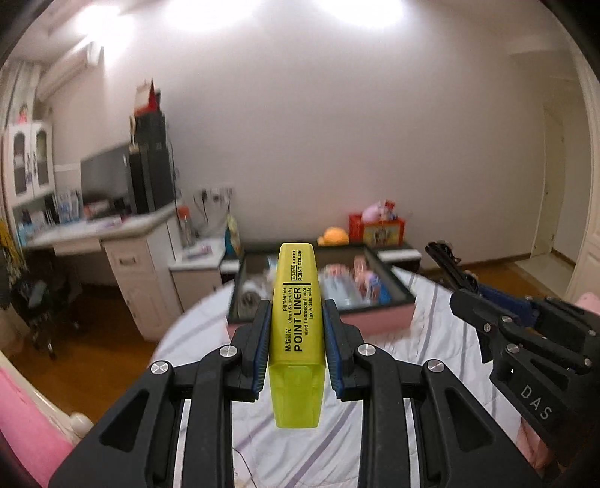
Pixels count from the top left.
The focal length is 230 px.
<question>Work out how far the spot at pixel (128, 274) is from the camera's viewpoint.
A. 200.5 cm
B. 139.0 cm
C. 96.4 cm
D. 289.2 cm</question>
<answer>C. 96.4 cm</answer>
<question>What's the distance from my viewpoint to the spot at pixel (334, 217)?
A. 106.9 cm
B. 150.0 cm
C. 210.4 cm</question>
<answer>B. 150.0 cm</answer>
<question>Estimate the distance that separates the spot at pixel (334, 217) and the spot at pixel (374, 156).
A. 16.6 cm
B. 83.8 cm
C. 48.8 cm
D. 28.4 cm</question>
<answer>C. 48.8 cm</answer>
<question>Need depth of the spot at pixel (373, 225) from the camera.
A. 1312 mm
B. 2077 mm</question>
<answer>A. 1312 mm</answer>
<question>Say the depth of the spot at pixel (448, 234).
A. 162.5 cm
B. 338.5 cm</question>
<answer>A. 162.5 cm</answer>
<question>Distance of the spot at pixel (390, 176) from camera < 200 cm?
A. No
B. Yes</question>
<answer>B. Yes</answer>
